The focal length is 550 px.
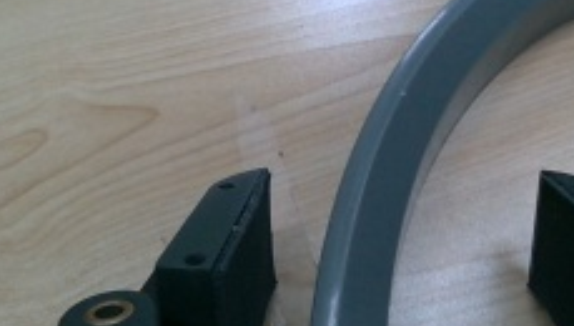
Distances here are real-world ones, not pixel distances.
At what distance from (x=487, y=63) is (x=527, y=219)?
0.117 feet

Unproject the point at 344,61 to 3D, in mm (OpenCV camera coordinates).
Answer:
(15, -26, 138)

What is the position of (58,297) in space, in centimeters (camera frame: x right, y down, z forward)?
(-4.4, 2.6, 11.2)

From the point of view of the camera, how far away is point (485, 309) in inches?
3.95

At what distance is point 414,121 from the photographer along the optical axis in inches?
4.00

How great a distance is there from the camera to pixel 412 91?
0.103 m

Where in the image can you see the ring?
(427,68)

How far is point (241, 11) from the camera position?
0.496 ft

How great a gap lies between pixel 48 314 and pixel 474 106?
0.101 meters

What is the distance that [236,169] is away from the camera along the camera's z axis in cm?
12.4

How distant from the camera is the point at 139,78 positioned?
0.464 ft

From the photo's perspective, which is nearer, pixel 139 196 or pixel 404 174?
pixel 404 174

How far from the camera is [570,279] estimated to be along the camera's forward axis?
0.077 m

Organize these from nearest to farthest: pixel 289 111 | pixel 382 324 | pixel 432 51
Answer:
pixel 382 324
pixel 432 51
pixel 289 111

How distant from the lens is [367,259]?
0.087 meters

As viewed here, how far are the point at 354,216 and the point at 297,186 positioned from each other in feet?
0.103

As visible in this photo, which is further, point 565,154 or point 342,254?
point 565,154
